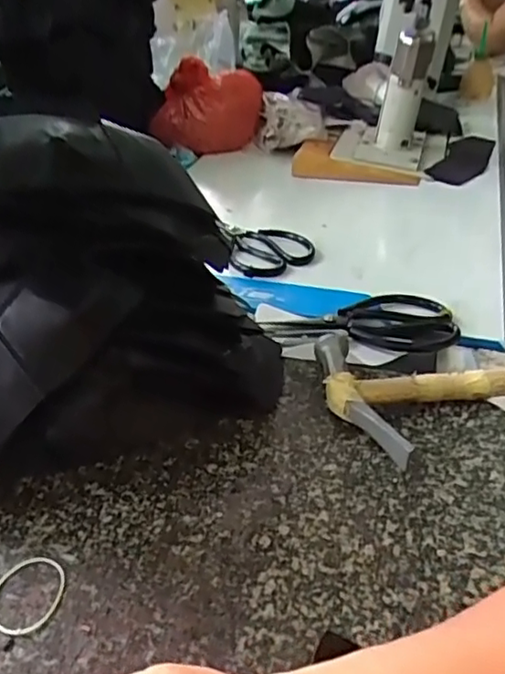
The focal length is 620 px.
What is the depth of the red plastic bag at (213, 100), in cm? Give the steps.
Edge pixels: (164, 95), (258, 123)
Physical span parallel to the image plane ≈ 17.7 cm
Apparent span = √((258 − 164)² + (123 − 95)²) = 98 px
Depth = focal length × physical span ÷ apparent span = 620 × 17.7 ÷ 98 = 112.0 cm
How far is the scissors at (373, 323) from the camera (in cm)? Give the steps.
Edge pixels: (261, 322), (460, 337)
Physical span parallel to the image plane ≈ 19.7 cm
Apparent span = √((460 − 261)² + (337 − 322)²) = 200 px
Depth = focal length × physical span ÷ apparent span = 620 × 19.7 ÷ 200 = 61.1 cm
